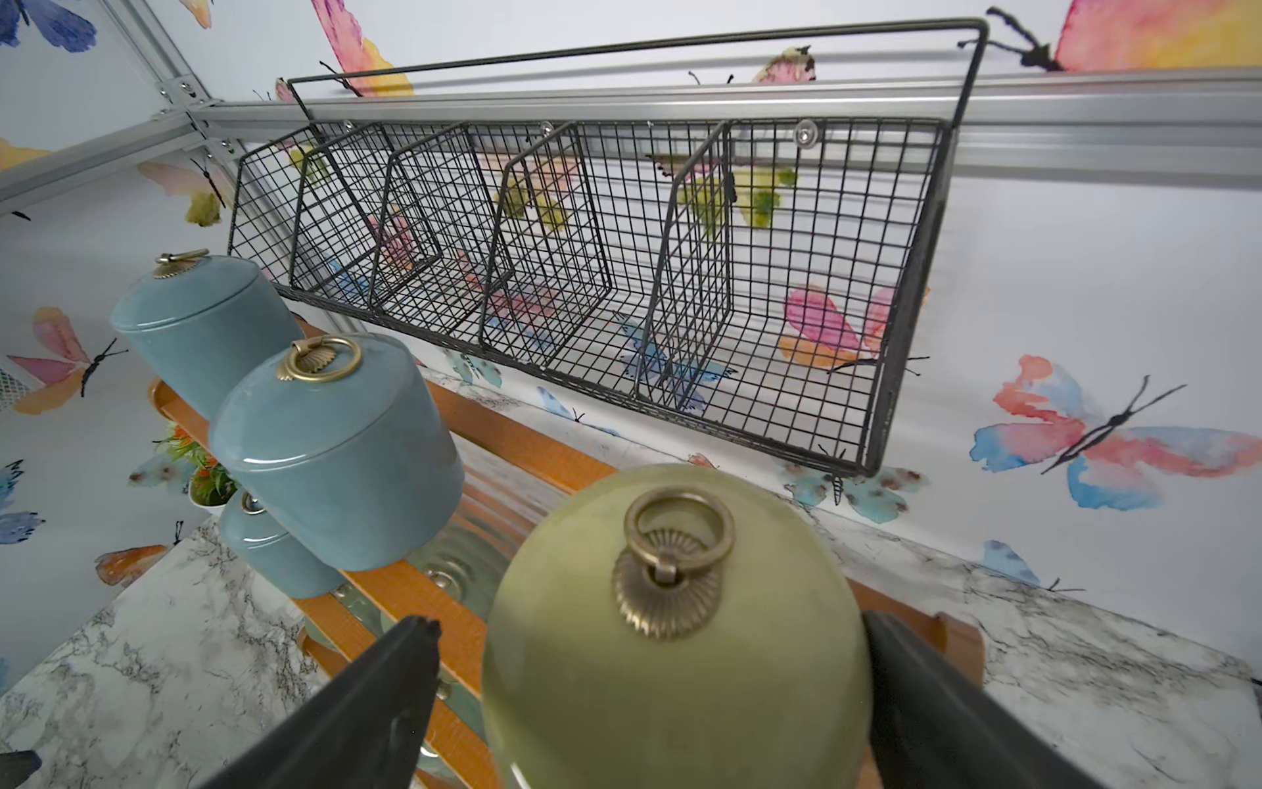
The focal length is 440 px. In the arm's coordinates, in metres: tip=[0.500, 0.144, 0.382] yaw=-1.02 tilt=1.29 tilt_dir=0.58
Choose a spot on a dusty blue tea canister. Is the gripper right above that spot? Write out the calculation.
Dusty blue tea canister: at (256, 538)
Going straight down, the gripper lands at: (636, 643)
Offset right in the image ≈ -0.272 m
Offset up in the image ≈ 0.117 m
Image right, in the arm's axes = (cos(yaw), sin(yaw)) = (cos(-1.02), sin(-1.02)) = (0.523, -0.852)
Image up, in the arm's axes = (-sin(yaw), cos(yaw)) = (0.852, 0.523)
Move = offset right * image right + offset up * image up = -0.272 * (0.523, -0.852) + 0.117 * (0.852, 0.523) = (-0.043, 0.293) m
New position = tip + move = (0.500, 0.144) + (-0.043, 0.293) = (0.457, 0.437) m
Distance to move = sqrt((-0.043)^2 + 0.293^2) = 0.296 m
Lined up (within 0.02 m)? 0.296 >= 0.02, so no
